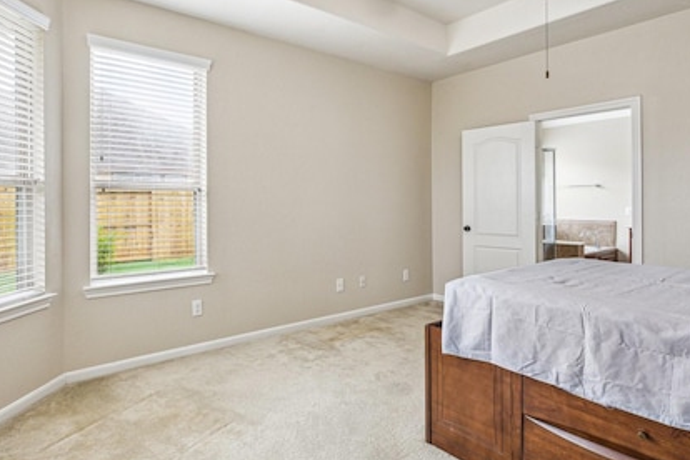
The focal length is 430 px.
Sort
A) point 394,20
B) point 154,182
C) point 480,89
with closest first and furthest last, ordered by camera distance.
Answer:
point 154,182 < point 394,20 < point 480,89

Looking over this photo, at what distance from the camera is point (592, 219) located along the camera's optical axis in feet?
22.5

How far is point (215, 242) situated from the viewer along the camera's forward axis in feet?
11.0

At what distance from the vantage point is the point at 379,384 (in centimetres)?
291

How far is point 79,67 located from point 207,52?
975 mm

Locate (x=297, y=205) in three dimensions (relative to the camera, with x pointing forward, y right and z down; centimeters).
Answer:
(388, -46, -24)

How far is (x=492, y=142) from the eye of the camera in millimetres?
4645

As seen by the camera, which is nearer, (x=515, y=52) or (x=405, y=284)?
(x=515, y=52)

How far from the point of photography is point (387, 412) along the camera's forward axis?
2.55 meters

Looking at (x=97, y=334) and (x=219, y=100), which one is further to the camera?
(x=219, y=100)

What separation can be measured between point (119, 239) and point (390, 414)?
2.10 m

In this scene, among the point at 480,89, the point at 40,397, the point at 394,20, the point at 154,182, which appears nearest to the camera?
the point at 40,397

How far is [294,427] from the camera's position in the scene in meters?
2.33

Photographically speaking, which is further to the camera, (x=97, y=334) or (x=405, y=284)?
(x=405, y=284)

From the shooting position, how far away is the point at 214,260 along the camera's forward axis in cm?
334

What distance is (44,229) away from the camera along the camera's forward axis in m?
2.40

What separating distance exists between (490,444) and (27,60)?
3.13 metres

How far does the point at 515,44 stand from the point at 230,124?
2664 millimetres

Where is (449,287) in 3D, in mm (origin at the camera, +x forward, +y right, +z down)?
(2138, 468, 258)

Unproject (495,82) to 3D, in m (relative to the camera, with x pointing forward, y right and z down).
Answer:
(4.60, 1.53, -1.56)

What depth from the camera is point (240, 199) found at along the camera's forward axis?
3.47 meters

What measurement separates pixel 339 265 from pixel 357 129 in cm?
140

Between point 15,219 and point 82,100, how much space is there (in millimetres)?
877
